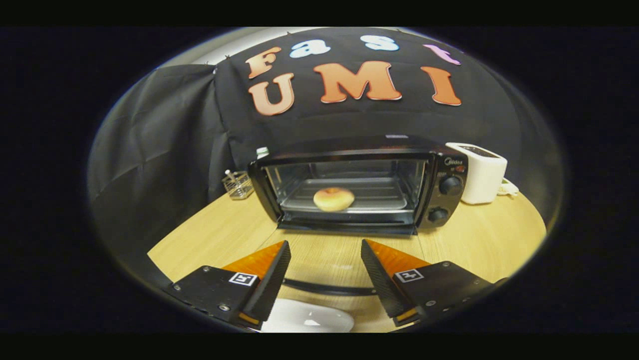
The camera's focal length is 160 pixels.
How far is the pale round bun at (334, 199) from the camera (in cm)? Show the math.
Physical size ≈ 7.5 cm
Edges: (313, 199), (354, 199)
Apparent size = 354 - 313 = 41 px
Depth = focal length · physical size / apparent size = 160 · 7.5 / 41 = 29.3 cm
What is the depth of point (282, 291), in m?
0.205
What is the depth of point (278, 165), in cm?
28.7
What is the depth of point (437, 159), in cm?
18.5
